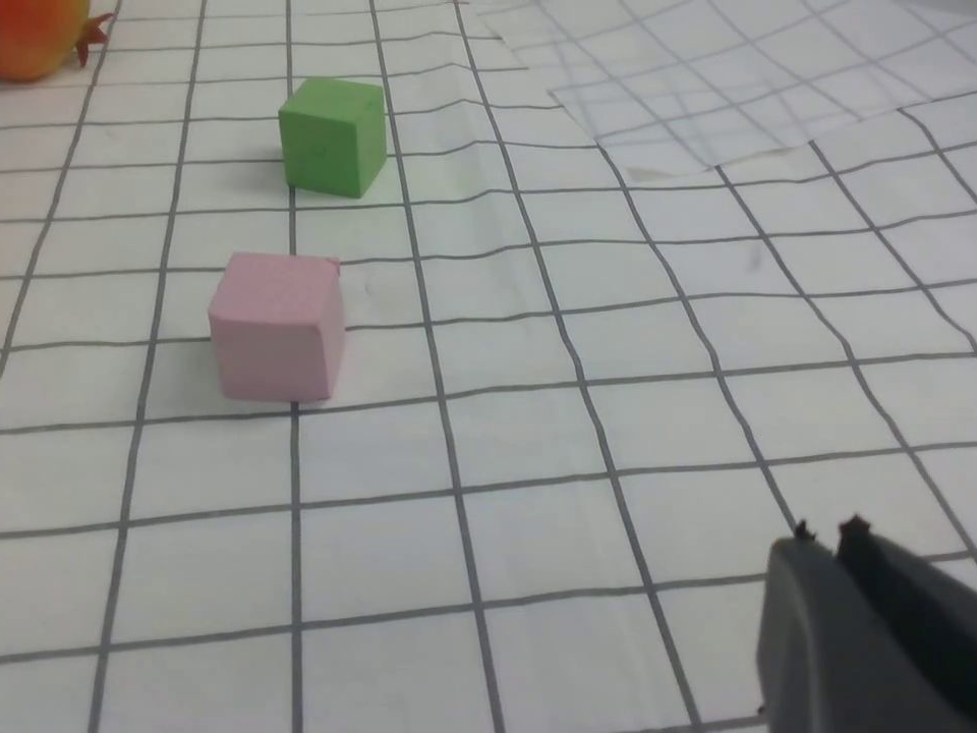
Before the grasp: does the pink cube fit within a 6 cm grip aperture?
Yes.
